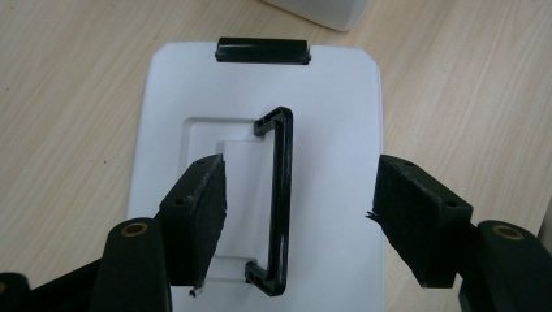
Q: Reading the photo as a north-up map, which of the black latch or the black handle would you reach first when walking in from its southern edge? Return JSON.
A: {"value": "the black handle"}
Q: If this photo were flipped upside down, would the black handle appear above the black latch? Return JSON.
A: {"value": "yes"}
